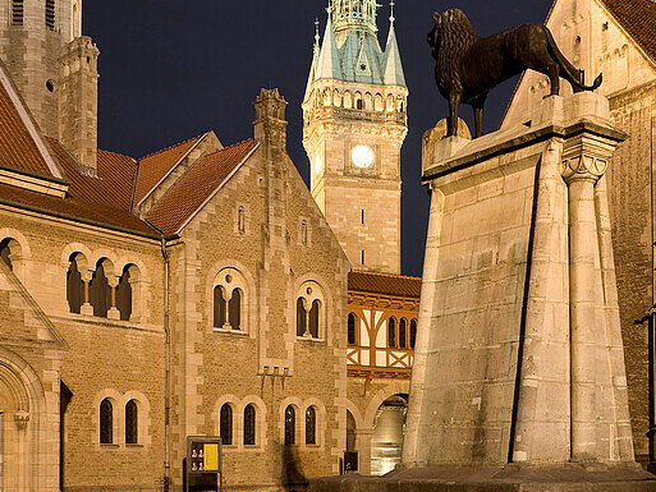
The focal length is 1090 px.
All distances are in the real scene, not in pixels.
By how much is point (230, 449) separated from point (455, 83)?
2281 cm

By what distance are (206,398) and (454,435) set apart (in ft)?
71.5

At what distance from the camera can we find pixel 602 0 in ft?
120

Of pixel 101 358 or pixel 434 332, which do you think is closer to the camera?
pixel 434 332

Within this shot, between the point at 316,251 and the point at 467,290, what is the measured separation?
2512cm

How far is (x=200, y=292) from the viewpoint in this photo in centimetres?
3329

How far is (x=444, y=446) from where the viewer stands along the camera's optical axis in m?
12.1

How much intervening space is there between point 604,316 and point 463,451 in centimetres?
209

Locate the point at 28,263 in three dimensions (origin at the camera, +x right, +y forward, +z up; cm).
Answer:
(-771, 2904, -44)

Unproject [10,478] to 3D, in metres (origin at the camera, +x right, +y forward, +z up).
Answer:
(-6.71, 24.18, -4.92)

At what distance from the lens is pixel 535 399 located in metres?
11.0

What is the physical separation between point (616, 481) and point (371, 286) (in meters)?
31.6

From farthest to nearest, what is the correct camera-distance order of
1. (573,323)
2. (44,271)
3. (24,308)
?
(44,271) > (24,308) > (573,323)

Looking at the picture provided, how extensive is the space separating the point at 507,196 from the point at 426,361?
2173mm

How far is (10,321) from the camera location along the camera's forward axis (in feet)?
78.5

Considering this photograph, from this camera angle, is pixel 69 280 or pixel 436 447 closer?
pixel 436 447

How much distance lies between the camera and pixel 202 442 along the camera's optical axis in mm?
28439

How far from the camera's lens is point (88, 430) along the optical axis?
30.1m

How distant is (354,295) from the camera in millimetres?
41519

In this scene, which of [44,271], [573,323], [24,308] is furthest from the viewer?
[44,271]

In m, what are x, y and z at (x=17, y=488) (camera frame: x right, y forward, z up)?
(-6.59, 24.27, -5.15)

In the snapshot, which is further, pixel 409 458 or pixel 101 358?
pixel 101 358

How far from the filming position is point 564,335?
445 inches
